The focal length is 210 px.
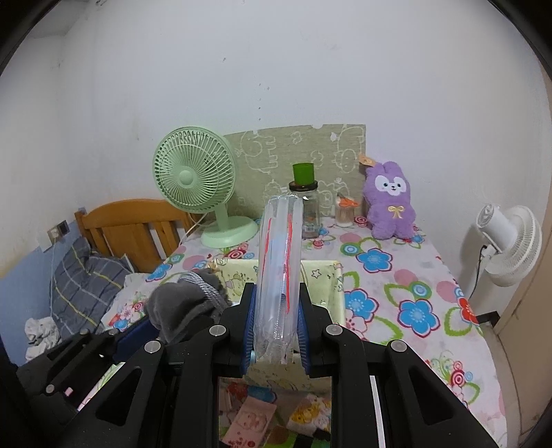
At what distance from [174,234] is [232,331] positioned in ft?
2.644

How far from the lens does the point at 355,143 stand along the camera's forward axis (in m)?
0.536

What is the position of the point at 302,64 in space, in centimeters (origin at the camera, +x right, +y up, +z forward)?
(7.9, 48.1, 44.6)

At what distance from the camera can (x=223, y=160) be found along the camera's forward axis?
0.431 metres

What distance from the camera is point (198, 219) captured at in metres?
0.718

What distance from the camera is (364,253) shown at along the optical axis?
1.491ft

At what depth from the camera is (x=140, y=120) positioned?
594mm

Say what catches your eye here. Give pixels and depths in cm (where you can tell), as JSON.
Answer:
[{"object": "purple plush rabbit", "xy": [390, 203], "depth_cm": 47.3}, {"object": "flowered table", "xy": [414, 286], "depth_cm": 33.4}, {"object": "glove", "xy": [186, 306], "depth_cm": 11.5}, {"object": "clear plastic packet", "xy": [279, 262]}, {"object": "white floor fan", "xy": [507, 248]}]

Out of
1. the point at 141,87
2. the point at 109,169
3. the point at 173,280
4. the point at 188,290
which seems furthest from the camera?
the point at 109,169

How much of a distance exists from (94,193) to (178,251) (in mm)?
753

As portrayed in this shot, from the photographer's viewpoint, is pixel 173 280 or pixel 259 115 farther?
pixel 259 115

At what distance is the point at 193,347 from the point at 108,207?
107.5 cm

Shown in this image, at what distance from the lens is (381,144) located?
1.698 feet

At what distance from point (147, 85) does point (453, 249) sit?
1.303 m

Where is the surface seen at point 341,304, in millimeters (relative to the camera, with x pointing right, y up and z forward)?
(74, -75, 218)

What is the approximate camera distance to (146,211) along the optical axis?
0.747 metres

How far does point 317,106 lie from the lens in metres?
0.506

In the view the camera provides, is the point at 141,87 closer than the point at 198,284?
No
